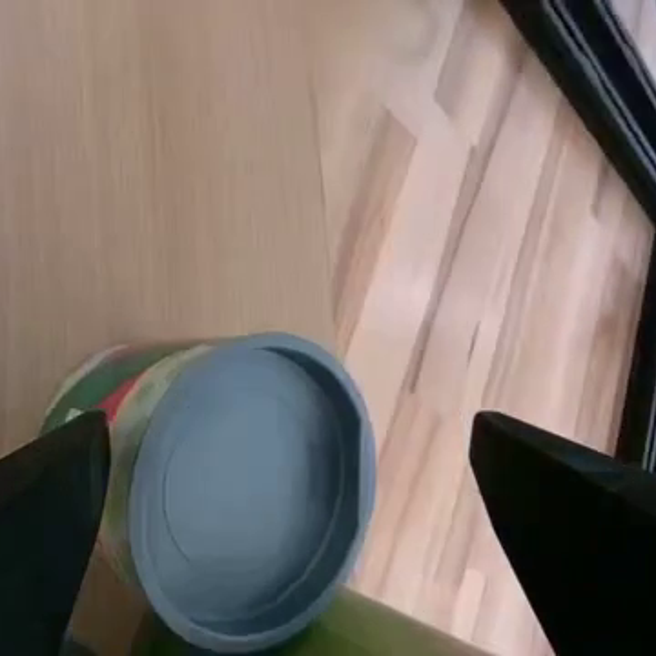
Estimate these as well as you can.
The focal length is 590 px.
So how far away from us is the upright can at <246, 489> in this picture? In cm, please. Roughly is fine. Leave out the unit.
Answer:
13
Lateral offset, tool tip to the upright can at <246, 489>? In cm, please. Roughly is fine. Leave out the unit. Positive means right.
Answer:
-1
